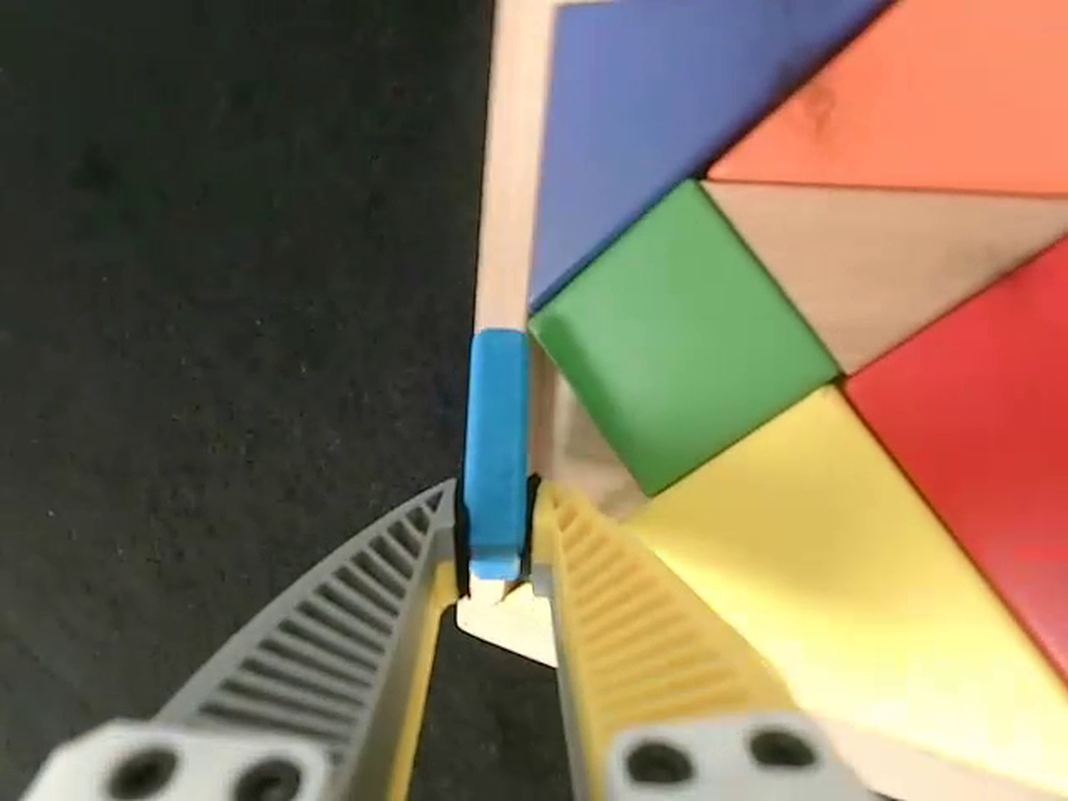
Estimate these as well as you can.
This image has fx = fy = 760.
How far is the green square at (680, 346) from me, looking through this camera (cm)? approximately 12.9 cm
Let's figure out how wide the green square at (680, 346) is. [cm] approximately 3.9 cm
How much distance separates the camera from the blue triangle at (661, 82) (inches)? approximately 4.8 in
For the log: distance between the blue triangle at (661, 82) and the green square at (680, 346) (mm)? approximately 43 mm
